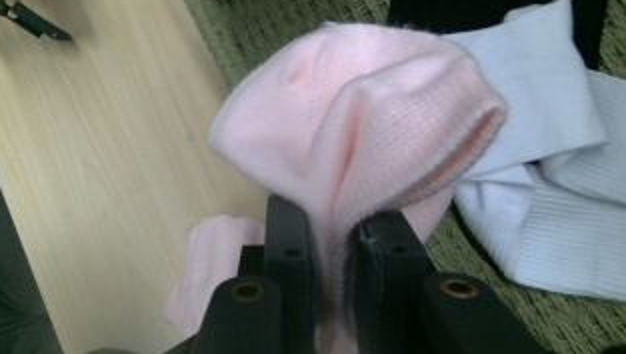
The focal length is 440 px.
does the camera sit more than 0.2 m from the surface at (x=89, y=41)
Yes

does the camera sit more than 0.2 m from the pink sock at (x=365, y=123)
No

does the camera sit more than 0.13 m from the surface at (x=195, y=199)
Yes

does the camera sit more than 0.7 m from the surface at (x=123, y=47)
No

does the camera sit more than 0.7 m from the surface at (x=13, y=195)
No

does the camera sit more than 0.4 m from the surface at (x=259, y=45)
No

